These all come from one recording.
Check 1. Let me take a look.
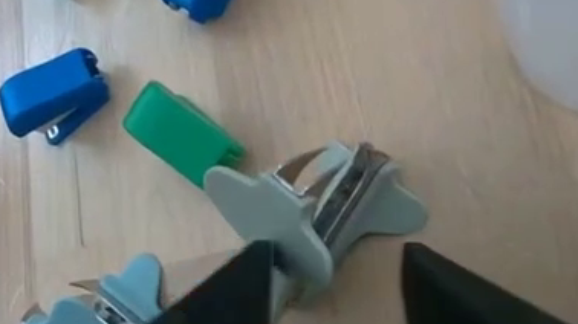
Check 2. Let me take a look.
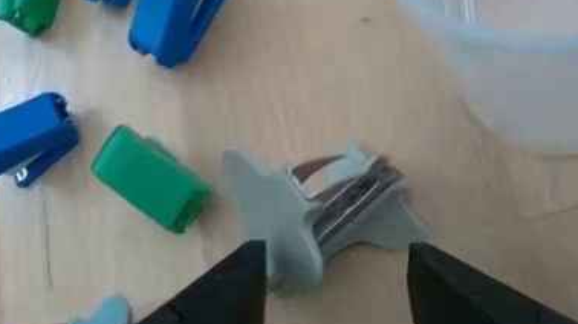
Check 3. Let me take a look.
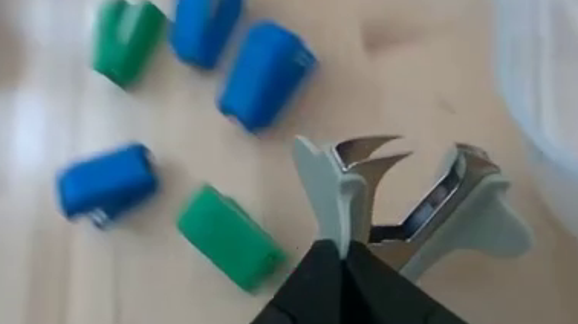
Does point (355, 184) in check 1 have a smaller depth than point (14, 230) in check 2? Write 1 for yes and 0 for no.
1
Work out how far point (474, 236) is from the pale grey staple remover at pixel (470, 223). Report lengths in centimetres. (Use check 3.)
About 0.5 cm
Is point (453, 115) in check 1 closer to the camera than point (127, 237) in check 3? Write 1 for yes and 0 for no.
1
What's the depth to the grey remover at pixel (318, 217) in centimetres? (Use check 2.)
About 13.6 cm
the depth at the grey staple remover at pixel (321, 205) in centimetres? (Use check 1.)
About 12.6 cm
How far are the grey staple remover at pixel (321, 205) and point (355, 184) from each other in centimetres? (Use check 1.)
About 1.1 cm
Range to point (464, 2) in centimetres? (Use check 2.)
About 14.4 cm
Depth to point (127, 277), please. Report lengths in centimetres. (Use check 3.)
About 19.7 cm
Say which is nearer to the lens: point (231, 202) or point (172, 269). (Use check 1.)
Point (231, 202)
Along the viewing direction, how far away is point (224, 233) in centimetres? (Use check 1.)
About 15.9 cm
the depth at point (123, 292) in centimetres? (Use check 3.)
About 19.5 cm
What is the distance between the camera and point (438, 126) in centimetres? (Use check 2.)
About 14.0 cm
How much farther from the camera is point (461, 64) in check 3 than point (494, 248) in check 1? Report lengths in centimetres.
4.3 cm
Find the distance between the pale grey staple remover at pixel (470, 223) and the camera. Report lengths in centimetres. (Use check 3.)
About 12.7 cm
